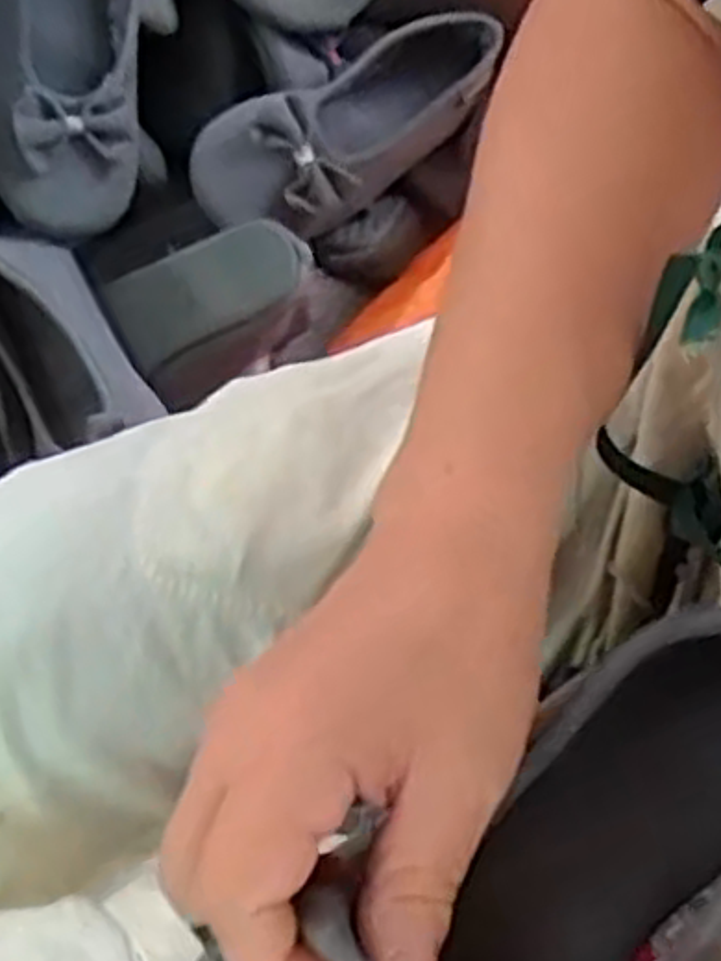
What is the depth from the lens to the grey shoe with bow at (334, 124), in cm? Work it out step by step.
Opposite edges: (191, 191), (503, 39)
Actual size parallel to the image plane ≈ 22.1 cm
Size in pixels = √((503 − 191)² + (191 − 39)²) = 347 px
Focal length ≈ 1160 px
Depth = focal length × actual size ÷ size in pixels = 1160 × 22.1 ÷ 347 = 73.9 cm
